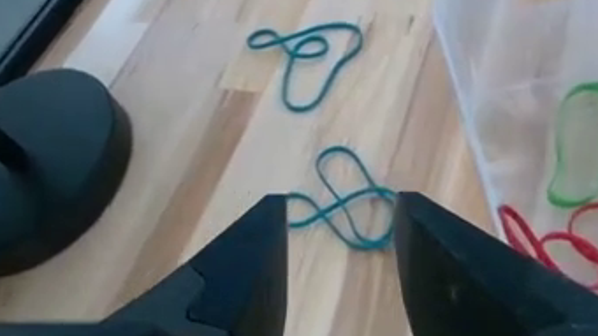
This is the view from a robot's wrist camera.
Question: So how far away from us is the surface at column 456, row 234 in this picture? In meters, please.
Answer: 0.086 m

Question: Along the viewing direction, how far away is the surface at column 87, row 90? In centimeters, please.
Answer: 39.0 cm

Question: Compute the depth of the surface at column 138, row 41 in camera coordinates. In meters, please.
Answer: 0.445 m

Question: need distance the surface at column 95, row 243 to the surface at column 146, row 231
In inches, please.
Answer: 1.3 in

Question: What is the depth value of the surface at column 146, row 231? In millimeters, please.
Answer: 342 mm

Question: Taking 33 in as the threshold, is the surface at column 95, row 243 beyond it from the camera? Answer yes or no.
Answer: no

